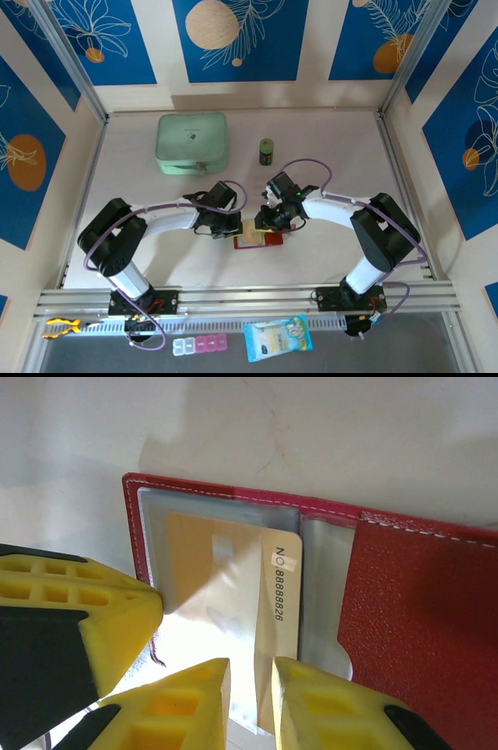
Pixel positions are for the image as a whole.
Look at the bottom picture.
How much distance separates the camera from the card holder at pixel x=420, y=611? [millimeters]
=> around 76 millimeters
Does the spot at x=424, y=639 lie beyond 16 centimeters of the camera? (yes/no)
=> no
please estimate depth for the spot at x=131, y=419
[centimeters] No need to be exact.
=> around 12 centimeters
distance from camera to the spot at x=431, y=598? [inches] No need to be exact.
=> around 3 inches
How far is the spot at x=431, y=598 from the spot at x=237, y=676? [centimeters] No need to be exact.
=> around 8 centimeters
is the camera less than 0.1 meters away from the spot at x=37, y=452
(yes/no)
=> no
